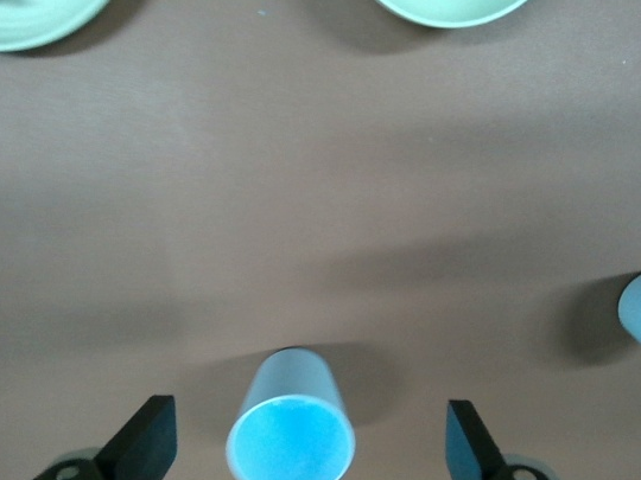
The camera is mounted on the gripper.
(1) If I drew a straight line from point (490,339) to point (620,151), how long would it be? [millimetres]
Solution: 170
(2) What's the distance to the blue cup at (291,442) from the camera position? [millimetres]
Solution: 328
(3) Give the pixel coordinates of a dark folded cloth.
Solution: Not visible.
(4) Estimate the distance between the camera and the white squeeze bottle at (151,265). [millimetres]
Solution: White squeeze bottle not found.
